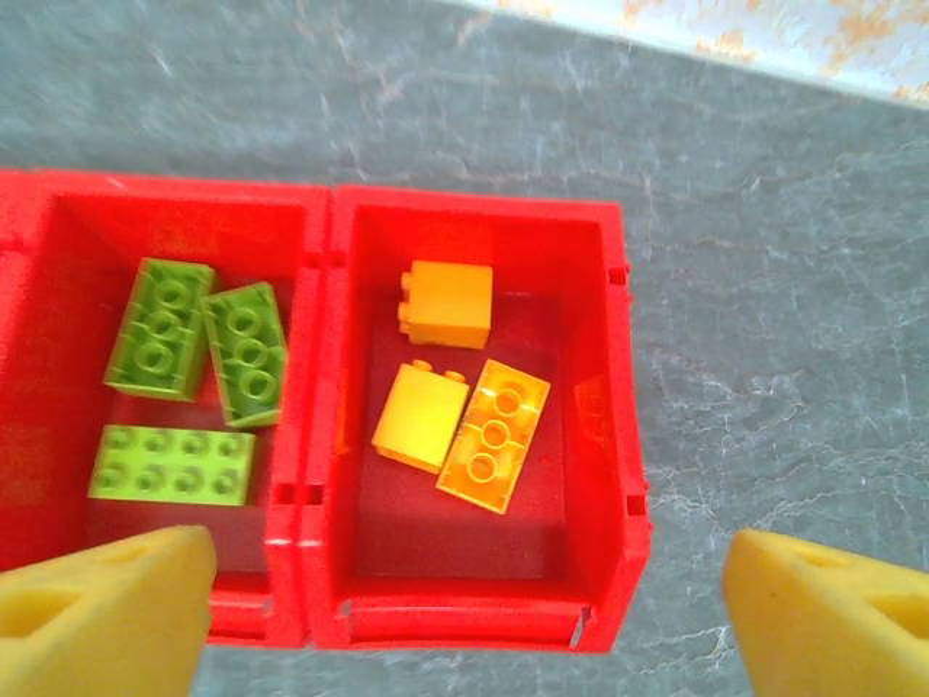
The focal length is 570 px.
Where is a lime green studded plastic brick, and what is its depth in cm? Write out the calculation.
Position in the image: (166, 465)
Edges: (96, 461), (248, 470)
Span in the image = sqrt((248 - 96)**2 + (470 - 461)**2) = 152 px
Physical span ~ 6.6 cm
Distance = focal length * physical span / span in the image = 570 * 6.6 / 152 = 24.8 cm
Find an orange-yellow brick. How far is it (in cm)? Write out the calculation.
Position in the image: (446, 304)
Edges: (404, 301), (491, 308)
Span in the image = sqrt((491 - 404)**2 + (308 - 301)**2) = 87 px
Physical span ~ 4.1 cm
Distance = focal length * physical span / span in the image = 570 * 4.1 / 87 = 26.9 cm
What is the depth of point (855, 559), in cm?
7.9
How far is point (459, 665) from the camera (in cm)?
25.0
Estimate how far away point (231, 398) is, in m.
0.260
